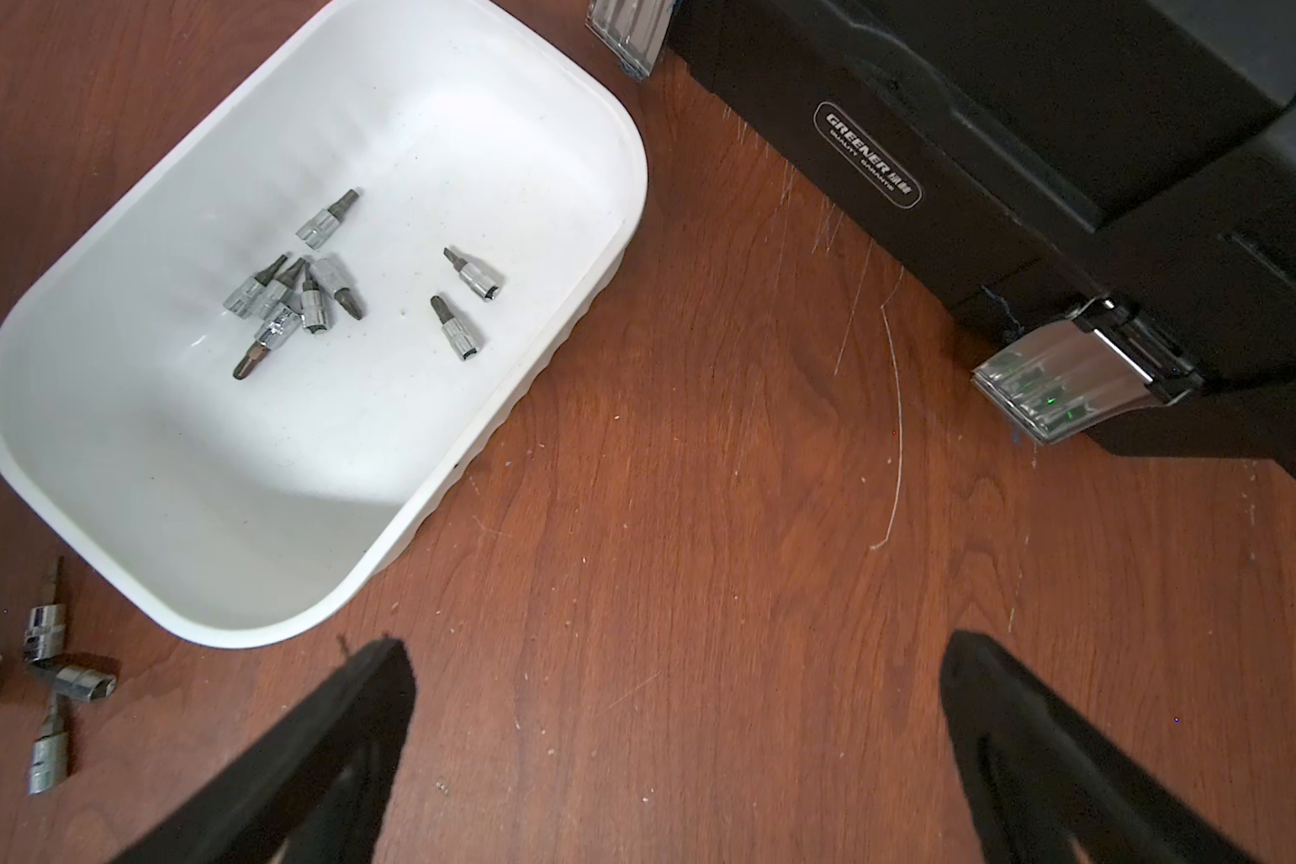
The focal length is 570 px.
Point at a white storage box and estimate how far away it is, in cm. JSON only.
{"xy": [234, 497], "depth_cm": 25.4}
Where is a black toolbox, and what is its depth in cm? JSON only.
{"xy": [1137, 80], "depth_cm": 15.3}
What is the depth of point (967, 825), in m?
0.249
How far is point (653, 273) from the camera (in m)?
0.293
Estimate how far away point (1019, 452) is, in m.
0.285
